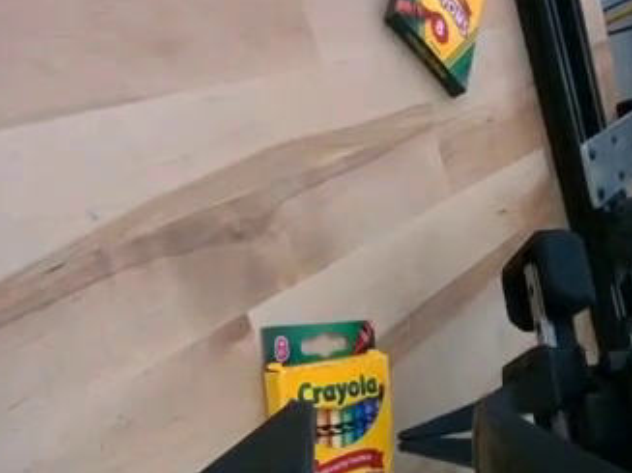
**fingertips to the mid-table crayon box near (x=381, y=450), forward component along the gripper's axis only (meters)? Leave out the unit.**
0.158

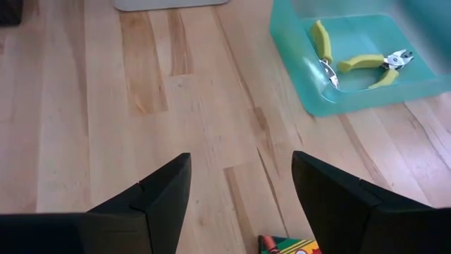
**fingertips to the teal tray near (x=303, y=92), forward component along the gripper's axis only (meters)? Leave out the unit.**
0.184

